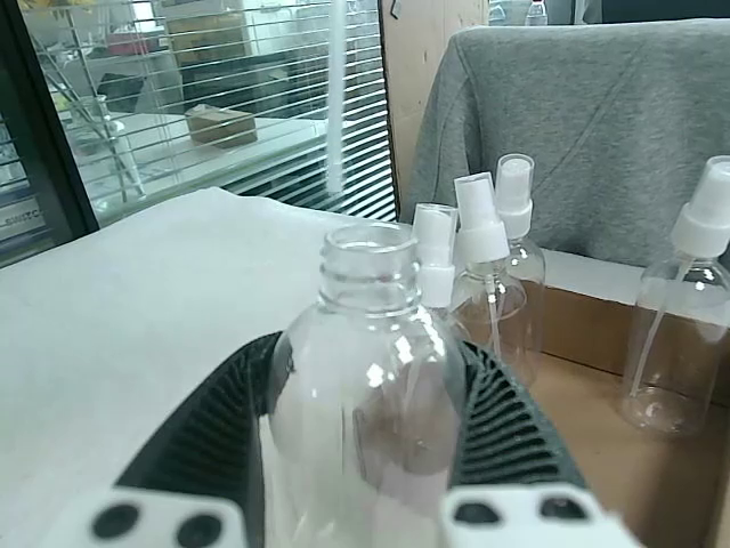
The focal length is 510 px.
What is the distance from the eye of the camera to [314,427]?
0.355 ft

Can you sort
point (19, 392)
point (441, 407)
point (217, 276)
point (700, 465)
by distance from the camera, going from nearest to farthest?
point (441, 407) → point (700, 465) → point (19, 392) → point (217, 276)

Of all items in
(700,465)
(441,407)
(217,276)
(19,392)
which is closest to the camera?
(441,407)

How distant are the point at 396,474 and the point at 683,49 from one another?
40.6cm

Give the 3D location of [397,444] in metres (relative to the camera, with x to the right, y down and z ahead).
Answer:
(0.005, 0.036, 0.110)

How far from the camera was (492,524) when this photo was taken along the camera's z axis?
0.234 feet

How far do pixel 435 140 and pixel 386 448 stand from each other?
1.653ft

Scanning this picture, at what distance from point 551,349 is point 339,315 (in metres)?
0.30

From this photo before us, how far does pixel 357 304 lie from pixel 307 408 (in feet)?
0.08

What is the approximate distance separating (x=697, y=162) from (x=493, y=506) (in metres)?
0.43

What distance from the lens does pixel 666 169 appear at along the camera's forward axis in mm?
427

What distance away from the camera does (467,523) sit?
0.07 m

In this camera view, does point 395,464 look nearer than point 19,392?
Yes

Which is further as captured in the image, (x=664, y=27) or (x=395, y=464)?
(x=664, y=27)

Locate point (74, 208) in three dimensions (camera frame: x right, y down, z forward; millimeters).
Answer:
(-417, -92, 718)

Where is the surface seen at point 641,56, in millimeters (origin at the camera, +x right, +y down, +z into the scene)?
(206, -168, 398)

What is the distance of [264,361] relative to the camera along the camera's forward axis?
11.7cm

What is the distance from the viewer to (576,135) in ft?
1.48

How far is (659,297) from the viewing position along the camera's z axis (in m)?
0.27

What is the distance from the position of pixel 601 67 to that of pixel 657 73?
0.04 m

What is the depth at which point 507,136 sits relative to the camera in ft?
1.65

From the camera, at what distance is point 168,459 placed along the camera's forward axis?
8.6 cm

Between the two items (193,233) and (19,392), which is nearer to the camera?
(19,392)
